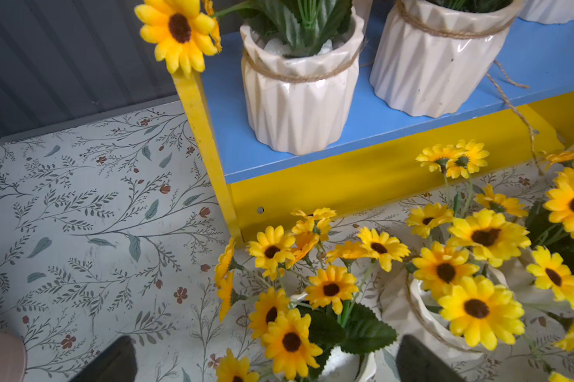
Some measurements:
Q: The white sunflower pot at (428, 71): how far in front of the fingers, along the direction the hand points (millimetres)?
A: 169 mm
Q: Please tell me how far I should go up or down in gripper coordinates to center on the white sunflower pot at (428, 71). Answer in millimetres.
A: Up by 75 mm
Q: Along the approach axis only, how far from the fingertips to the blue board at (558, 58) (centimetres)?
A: 24.5 cm
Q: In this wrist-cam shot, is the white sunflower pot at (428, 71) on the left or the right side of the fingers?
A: Right
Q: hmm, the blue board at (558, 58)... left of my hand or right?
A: Right
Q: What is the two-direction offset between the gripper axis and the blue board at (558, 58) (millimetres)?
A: Right by 304 mm, up by 83 mm
